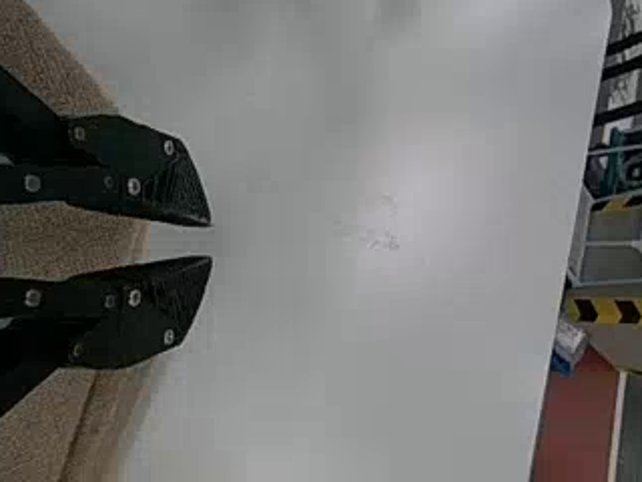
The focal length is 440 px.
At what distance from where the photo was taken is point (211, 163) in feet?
0.939

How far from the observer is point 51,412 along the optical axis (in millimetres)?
209

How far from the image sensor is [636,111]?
76.03 inches

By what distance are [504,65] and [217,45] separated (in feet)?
1.236

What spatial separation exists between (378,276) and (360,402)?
0.329 ft

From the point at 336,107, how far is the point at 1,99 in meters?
0.266

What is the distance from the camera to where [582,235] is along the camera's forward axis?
7.309 feet

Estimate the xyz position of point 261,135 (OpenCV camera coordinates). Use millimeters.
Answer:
(-41, -74, 310)

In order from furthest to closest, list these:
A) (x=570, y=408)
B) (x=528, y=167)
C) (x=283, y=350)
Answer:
(x=570, y=408) > (x=528, y=167) > (x=283, y=350)

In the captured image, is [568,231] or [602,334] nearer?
[568,231]

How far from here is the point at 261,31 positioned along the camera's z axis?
318 millimetres

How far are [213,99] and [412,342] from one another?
24.9 cm

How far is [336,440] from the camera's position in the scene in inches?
12.52

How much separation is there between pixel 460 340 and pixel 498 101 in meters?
0.286

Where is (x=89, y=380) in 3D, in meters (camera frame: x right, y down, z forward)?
(-0.114, 0.069, 0.225)

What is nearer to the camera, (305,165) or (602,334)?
(305,165)

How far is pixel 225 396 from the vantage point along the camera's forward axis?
0.904ft

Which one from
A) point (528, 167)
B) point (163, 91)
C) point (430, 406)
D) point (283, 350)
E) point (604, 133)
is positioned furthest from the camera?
point (604, 133)

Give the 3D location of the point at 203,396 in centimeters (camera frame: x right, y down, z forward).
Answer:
(-7.0, 9.3, 26.8)

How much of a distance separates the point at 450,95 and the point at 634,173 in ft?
8.223

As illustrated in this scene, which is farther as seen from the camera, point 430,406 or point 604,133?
point 604,133

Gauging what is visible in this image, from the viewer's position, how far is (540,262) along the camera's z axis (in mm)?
517

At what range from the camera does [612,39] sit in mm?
3137
